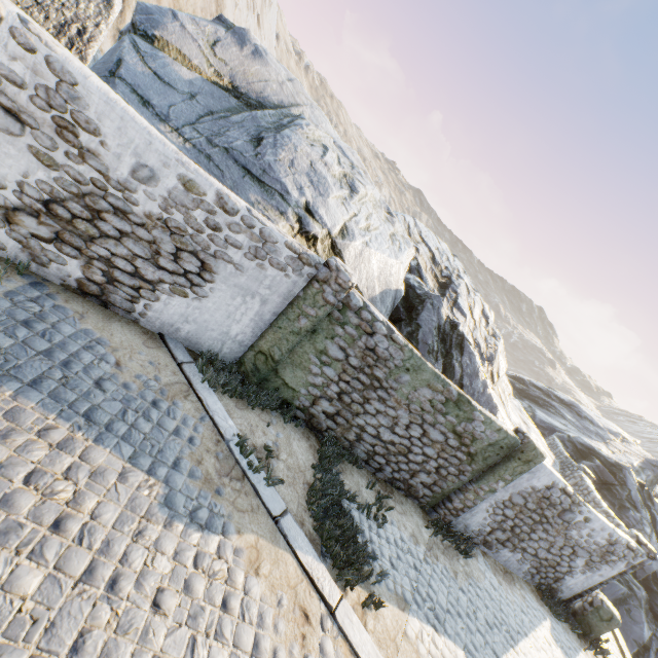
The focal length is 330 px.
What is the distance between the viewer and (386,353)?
6.83m

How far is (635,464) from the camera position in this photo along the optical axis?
2162cm

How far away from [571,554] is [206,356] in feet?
37.6

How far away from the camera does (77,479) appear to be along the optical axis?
3.64m

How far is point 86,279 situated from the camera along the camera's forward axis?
5.46 meters

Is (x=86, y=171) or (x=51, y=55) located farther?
(x=86, y=171)

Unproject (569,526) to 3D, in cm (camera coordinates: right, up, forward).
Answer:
(654, -539, 896)

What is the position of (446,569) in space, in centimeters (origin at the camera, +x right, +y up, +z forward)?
(265, -540, 741)

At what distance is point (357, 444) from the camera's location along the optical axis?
776cm

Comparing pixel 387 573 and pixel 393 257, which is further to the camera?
pixel 393 257

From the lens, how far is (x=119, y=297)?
5738mm

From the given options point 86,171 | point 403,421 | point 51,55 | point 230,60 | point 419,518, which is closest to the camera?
point 51,55

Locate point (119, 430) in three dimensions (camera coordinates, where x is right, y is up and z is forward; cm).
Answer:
(-279, -135, 438)

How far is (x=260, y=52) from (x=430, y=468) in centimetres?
1281

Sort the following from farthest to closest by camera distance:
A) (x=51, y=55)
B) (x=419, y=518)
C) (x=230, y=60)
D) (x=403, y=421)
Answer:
1. (x=230, y=60)
2. (x=419, y=518)
3. (x=403, y=421)
4. (x=51, y=55)

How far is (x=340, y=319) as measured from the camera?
6.51 meters

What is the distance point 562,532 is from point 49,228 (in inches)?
528

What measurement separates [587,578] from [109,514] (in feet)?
42.9

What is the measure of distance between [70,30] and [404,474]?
1054 cm

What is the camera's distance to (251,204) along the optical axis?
6238mm

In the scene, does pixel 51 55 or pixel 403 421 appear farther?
pixel 403 421

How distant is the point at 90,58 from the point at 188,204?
2.98m

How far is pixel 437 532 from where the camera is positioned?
816 centimetres
